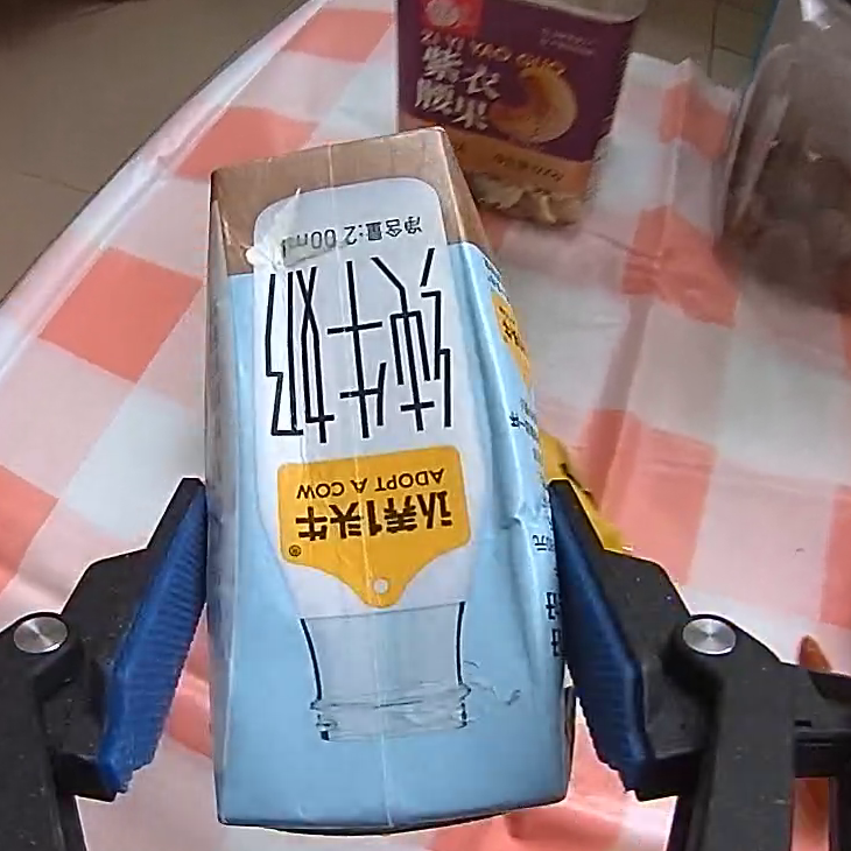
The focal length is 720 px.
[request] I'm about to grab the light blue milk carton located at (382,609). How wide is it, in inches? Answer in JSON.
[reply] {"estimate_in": 2.0}
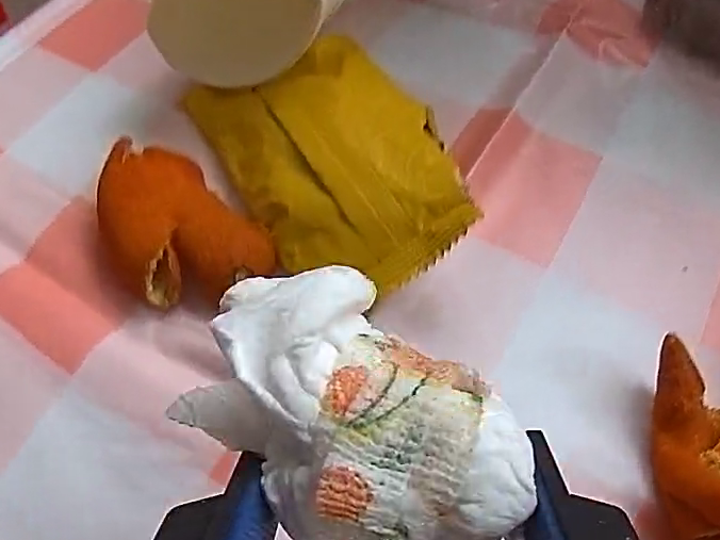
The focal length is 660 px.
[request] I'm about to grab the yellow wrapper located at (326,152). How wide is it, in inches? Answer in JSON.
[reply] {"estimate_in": 2.8}
